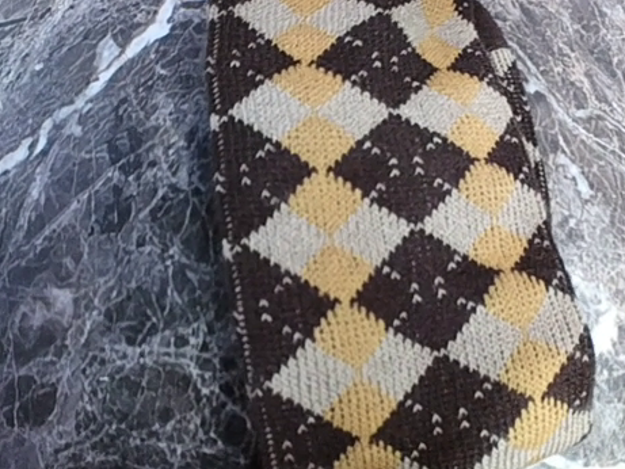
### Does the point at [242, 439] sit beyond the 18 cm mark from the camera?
Nope.

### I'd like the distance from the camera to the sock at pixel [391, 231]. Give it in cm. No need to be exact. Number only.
10

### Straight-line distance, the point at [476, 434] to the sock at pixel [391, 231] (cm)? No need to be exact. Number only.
5

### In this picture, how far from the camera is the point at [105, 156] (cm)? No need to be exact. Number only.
12

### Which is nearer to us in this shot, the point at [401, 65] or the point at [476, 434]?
point at [476, 434]

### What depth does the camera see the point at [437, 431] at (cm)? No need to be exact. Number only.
9

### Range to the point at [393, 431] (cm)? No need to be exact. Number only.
9

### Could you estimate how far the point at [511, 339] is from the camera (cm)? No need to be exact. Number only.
10

